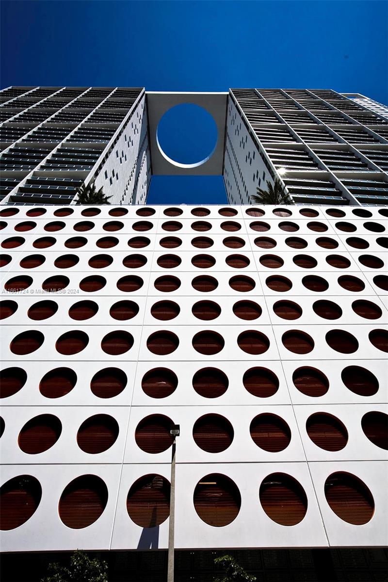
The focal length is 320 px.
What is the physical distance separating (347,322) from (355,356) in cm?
203

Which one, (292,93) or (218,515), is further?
(292,93)

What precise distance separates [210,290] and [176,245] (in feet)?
15.3

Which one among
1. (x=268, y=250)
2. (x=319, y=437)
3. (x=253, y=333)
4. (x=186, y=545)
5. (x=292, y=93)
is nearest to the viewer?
(x=186, y=545)

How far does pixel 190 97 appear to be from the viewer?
2798 inches

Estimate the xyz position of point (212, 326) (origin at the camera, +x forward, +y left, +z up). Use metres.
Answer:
(14.68, -0.87, -1.63)

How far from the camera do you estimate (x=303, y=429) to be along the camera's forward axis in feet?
36.4

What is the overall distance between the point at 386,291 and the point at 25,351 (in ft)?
59.5

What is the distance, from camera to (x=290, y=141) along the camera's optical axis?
46125 millimetres

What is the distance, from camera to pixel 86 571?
7980 millimetres

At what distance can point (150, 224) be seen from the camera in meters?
21.7

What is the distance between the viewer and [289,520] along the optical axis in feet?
30.2

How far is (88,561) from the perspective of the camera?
8094 millimetres

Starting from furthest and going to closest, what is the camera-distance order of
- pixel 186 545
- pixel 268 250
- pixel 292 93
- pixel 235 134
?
1. pixel 292 93
2. pixel 235 134
3. pixel 268 250
4. pixel 186 545

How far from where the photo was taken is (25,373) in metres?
12.8

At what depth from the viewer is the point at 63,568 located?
318 inches

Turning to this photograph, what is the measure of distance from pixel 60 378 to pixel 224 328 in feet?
23.9

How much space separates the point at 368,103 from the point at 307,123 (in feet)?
119

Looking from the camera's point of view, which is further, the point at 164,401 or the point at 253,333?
the point at 253,333

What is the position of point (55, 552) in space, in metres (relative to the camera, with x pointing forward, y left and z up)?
(8.77, 3.84, -7.26)

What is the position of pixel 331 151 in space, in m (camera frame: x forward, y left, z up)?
(43.44, -18.89, 19.15)

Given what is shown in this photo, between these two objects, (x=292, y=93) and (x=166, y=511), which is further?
(x=292, y=93)

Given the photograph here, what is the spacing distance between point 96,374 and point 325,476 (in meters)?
8.92
